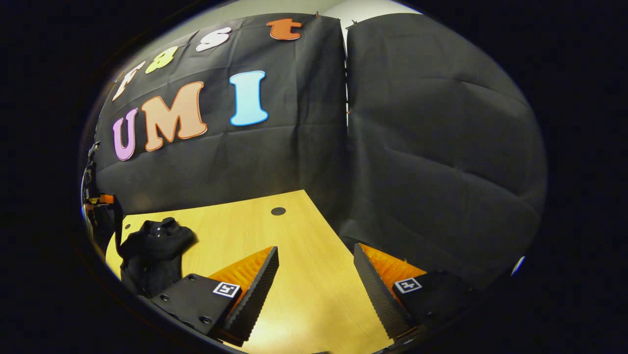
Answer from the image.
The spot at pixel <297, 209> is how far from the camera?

58.5 centimeters

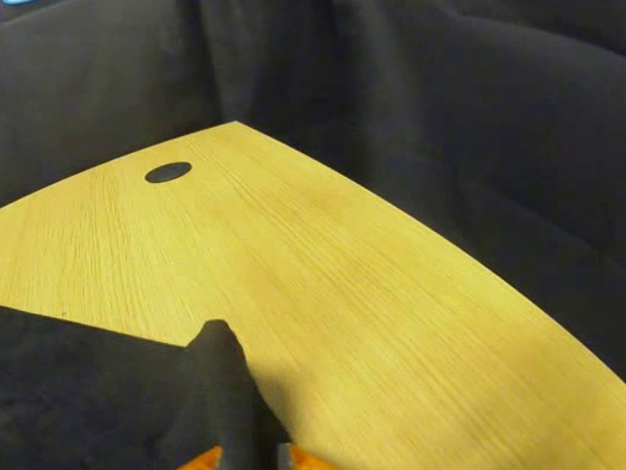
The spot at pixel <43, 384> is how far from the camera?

18.8 centimeters

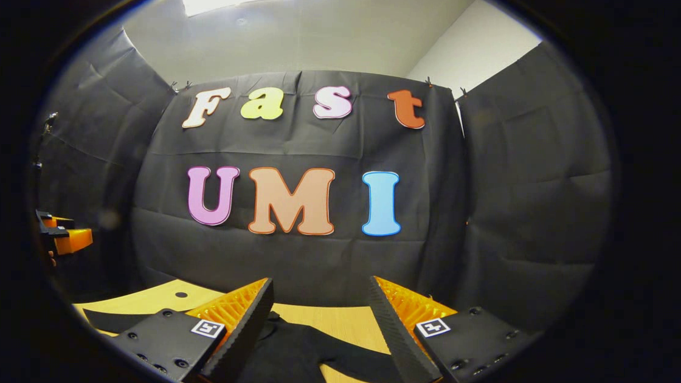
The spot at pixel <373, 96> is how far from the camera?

103.0 centimeters

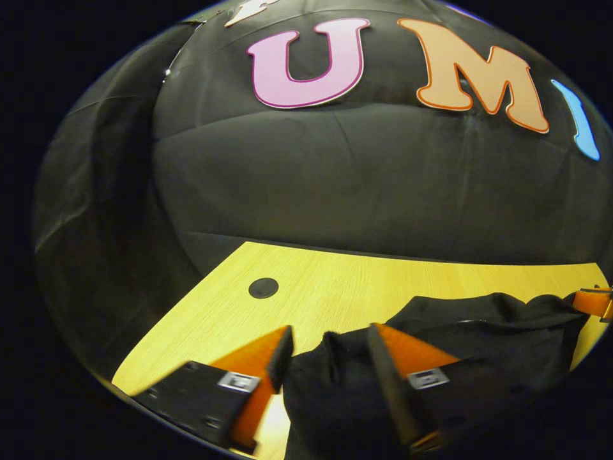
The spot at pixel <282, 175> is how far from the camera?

40.9 centimeters

